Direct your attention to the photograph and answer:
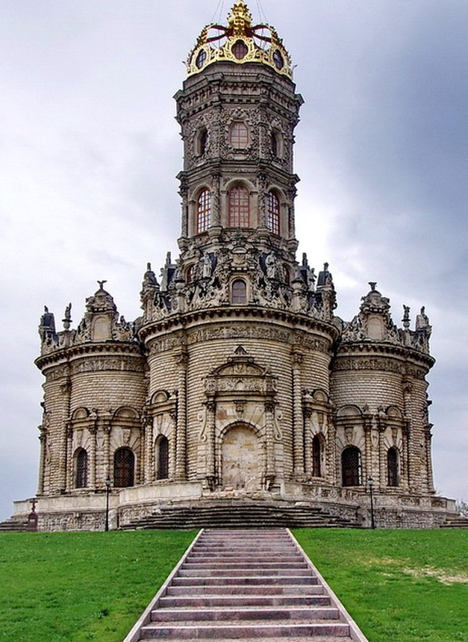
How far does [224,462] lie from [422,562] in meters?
21.1

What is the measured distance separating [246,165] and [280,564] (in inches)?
1438

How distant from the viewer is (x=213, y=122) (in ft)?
183

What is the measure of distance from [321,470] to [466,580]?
26.1 metres

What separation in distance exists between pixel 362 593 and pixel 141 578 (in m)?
5.55

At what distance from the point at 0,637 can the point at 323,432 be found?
33664 millimetres

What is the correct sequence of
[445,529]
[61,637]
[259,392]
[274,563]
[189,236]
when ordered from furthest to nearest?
[189,236] > [259,392] > [445,529] > [274,563] > [61,637]

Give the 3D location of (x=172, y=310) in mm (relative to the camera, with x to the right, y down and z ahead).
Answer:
(-3491, -566, 47314)

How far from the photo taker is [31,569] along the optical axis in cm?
2310

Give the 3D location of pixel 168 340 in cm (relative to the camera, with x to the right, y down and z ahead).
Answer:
(-371, 112, 4738)

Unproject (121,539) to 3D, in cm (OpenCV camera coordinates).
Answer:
(-412, 798, 3052)

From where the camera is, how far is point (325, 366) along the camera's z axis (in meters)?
48.9

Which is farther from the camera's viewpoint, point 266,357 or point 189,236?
point 189,236

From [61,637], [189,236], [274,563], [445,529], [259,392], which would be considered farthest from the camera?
[189,236]

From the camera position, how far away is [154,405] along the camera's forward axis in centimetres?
4729

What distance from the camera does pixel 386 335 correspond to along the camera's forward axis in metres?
54.2

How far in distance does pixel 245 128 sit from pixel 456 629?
147ft

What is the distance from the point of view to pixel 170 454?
4582cm

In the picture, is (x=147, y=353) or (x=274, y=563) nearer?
(x=274, y=563)

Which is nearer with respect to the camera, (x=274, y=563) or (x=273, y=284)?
(x=274, y=563)

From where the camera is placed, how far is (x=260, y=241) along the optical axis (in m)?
52.8

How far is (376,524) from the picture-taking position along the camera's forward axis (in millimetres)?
48254

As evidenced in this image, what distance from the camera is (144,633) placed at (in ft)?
49.0
